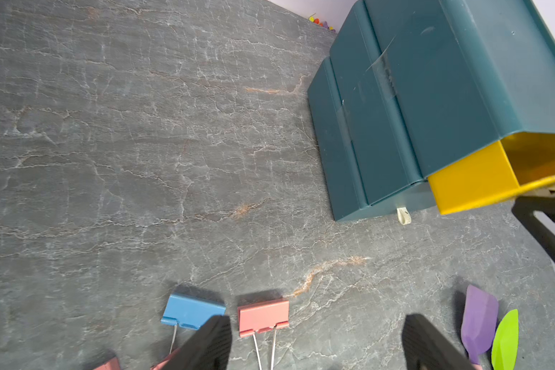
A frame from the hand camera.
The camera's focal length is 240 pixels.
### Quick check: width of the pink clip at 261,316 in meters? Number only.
0.029

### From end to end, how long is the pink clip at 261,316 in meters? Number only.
0.051

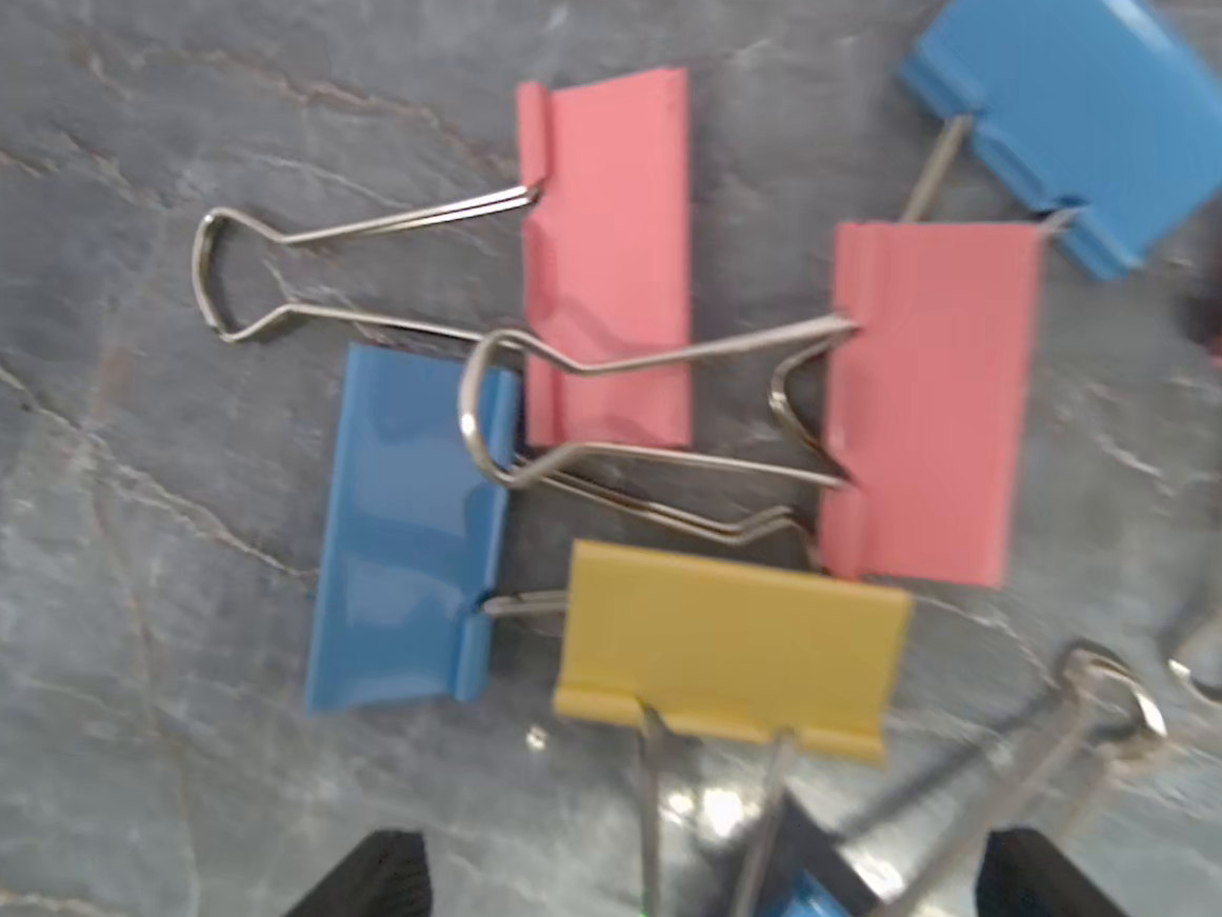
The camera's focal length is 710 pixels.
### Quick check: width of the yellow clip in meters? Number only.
0.026

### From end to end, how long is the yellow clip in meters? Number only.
0.051

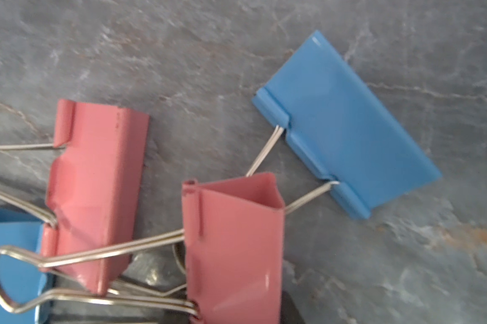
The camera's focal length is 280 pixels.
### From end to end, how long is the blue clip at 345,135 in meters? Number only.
0.049

